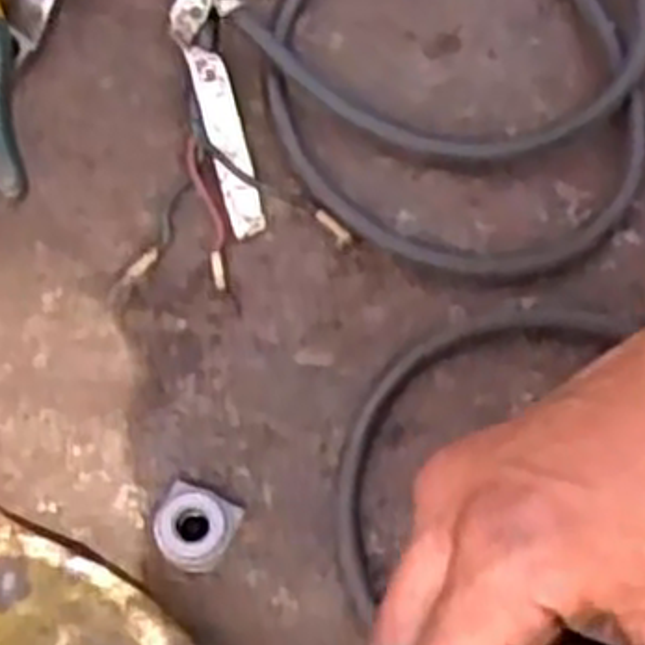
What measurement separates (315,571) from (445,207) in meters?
0.152

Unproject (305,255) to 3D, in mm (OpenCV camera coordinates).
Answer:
(-6, -26, 530)

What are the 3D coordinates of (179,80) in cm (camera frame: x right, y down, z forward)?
(-5.8, -9.7, 55.7)

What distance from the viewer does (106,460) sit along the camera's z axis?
1.651 ft

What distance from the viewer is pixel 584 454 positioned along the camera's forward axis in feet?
1.056

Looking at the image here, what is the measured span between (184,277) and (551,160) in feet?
0.493

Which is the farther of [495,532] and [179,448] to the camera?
[179,448]

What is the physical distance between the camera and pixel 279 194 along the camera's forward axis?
1.760 feet

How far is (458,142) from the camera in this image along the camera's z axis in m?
0.544

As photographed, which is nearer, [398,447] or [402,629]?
[402,629]

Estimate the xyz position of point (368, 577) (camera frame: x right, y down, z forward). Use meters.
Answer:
(0.016, 0.090, 0.493)

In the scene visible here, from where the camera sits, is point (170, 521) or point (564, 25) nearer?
point (170, 521)

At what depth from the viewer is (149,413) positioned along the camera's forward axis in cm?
51.0

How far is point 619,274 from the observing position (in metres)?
0.537

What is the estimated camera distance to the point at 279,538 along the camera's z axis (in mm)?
498

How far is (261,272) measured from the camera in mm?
529

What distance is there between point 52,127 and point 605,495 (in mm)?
320

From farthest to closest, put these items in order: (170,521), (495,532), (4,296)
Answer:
(4,296) > (170,521) > (495,532)

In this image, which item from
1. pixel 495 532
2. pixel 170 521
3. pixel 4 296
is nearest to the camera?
pixel 495 532

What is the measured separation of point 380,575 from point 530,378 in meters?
0.091

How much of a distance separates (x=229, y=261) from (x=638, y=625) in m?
0.255

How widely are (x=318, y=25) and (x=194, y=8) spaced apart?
0.058 meters

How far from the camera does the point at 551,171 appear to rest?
21.60 inches
